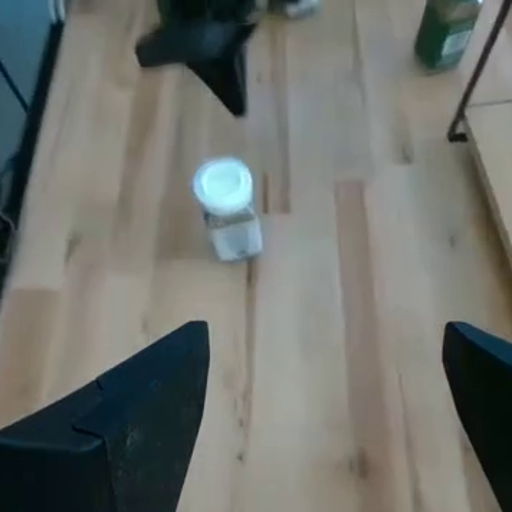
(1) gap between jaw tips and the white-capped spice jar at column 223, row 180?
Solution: About 10 inches.
